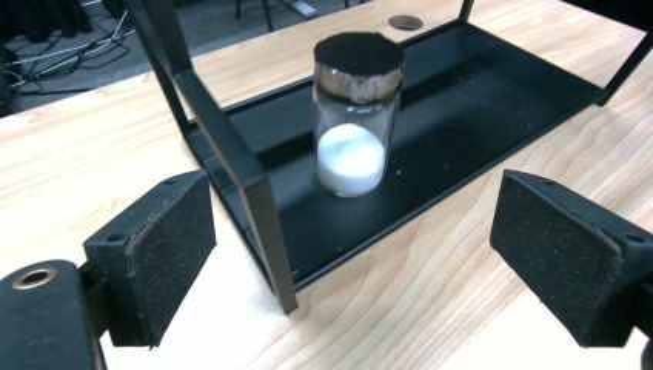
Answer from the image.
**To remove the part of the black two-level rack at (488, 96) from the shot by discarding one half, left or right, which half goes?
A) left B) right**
B)

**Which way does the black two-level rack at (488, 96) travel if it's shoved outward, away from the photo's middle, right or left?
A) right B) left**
A)

